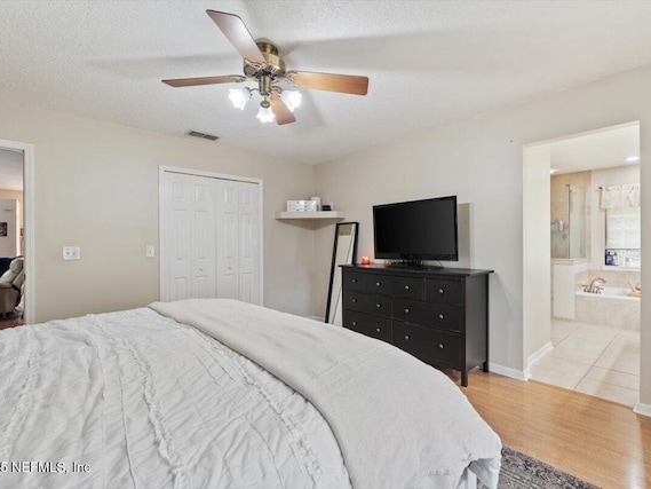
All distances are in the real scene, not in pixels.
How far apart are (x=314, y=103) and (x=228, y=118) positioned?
862 mm

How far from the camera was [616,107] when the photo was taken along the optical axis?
234 centimetres

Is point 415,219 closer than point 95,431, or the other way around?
point 95,431

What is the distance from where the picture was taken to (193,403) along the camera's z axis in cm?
95

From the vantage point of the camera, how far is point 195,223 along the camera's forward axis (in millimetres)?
3782

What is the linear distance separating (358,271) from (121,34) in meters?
2.68

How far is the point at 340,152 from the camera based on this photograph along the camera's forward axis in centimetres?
426

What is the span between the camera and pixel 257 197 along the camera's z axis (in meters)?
4.30

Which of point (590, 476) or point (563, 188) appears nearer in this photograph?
point (590, 476)

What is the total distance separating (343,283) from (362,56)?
2318mm

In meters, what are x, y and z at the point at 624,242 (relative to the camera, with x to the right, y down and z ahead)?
(4.47, -0.04, 4.94)

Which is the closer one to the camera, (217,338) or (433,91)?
(217,338)

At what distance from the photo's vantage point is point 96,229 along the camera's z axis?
3.16 metres

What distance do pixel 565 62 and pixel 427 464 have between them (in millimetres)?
2522

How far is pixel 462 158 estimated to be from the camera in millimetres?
3186

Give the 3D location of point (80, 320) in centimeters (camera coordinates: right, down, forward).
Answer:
(-144, 44, 199)

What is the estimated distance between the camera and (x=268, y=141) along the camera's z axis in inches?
149

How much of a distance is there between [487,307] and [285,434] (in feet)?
8.93

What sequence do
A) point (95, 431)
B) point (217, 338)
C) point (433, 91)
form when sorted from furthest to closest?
point (433, 91) → point (217, 338) → point (95, 431)

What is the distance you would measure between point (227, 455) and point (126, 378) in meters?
0.59

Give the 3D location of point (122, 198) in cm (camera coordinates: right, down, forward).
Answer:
(-198, -45, 331)

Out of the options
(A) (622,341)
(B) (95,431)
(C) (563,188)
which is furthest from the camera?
(C) (563,188)

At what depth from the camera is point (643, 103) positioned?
7.29ft
